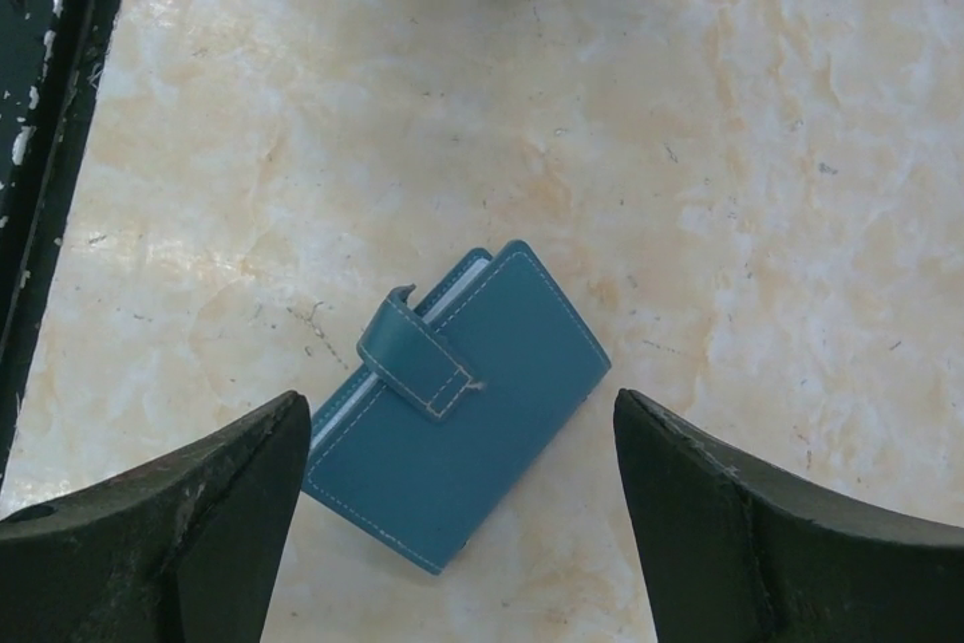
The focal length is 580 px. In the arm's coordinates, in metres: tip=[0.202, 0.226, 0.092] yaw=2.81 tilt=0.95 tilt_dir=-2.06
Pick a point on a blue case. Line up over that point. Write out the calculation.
Blue case: pixel (486, 362)
Spot straight below the gripper: (436, 396)
Error right in the image ≈ 0.018 m
Error up in the image ≈ 0.012 m
Image right, in the arm's axes = (cos(yaw), sin(yaw)) = (cos(2.81), sin(2.81)) = (-0.946, 0.326)
Image up, in the arm's axes = (-sin(yaw), cos(yaw)) = (-0.326, -0.946)
Move = error right * image right + error up * image up = 0.018 * (-0.946, 0.326) + 0.012 * (-0.326, -0.946) = (-0.021, -0.005) m
New position = tip + move = (0.202, 0.226) + (-0.021, -0.005) = (0.181, 0.221) m
Distance to move = sqrt((-0.021)^2 + (-0.005)^2) = 0.022 m
Lined up already (within 0.02 m)? 0.022 >= 0.02, so no
